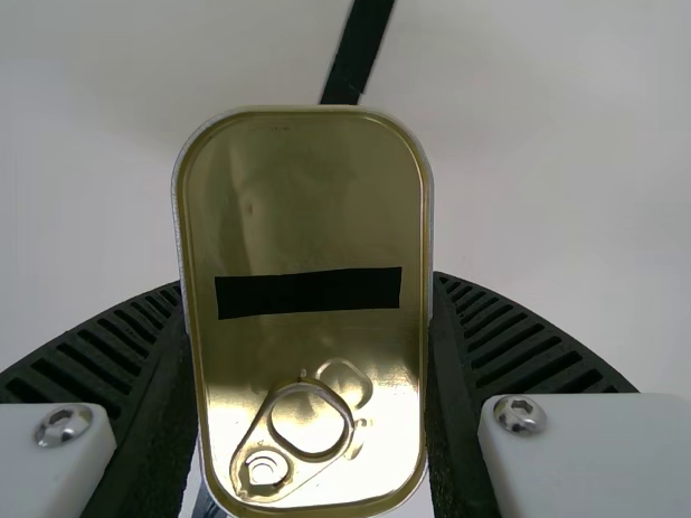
Along the camera's viewing axis, the spot at (677,231) is 9.9 inches out.
The spot at (677,231) lies at a distance from the spot at (316,187) of about 10.0 inches.
The depth at the spot at (498,325) is 3.6 inches.
Weighing the spot at (95,361) against the spot at (21,338) for camera distance, the nearer is the spot at (95,361).
Between the spot at (516,425) and the spot at (546,301), the lens is nearest to the spot at (516,425).
The segment joining the spot at (95,361) and the spot at (546,301) has a length of 9.0 inches.
